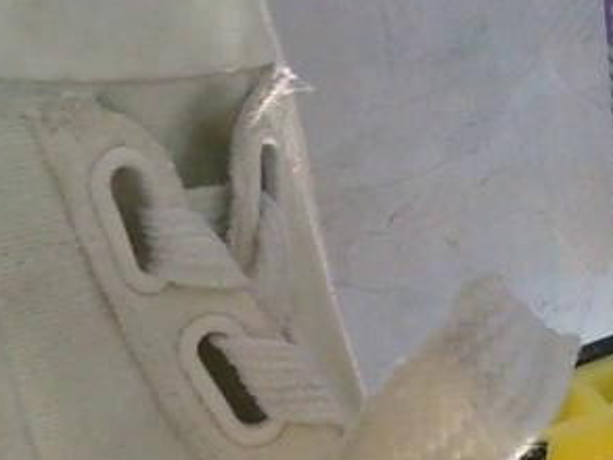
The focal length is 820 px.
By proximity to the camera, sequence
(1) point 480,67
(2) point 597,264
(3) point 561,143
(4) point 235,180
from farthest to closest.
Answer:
(2) point 597,264, (3) point 561,143, (1) point 480,67, (4) point 235,180

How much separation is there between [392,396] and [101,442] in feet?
0.149

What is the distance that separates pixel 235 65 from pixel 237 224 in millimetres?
29

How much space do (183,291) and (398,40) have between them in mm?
194

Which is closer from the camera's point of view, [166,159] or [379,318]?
[166,159]

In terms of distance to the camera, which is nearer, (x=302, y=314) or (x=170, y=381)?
(x=170, y=381)

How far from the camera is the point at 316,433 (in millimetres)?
136

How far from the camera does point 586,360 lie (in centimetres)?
15.5

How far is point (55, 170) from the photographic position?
0.122 metres

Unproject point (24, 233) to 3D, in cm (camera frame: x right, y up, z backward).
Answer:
(-4.0, -0.1, -12.0)

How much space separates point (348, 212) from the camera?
0.273 meters

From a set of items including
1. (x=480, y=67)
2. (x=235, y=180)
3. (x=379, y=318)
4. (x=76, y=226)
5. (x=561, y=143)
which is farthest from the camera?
(x=561, y=143)

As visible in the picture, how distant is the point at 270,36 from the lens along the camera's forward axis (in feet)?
0.547

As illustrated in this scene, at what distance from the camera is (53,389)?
0.121 m

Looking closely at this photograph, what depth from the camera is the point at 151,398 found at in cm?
13.1

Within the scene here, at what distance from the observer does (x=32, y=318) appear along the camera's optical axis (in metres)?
0.120

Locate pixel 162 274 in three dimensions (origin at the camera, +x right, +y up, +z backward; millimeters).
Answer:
(-23, -7, -134)

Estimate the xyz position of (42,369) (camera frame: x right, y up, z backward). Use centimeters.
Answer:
(-3.8, -2.0, -12.1)

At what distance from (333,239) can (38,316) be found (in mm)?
153

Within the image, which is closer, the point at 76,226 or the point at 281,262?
the point at 76,226

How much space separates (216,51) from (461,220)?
214 millimetres

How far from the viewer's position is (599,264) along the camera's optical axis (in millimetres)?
509

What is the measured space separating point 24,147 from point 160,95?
0.027 meters
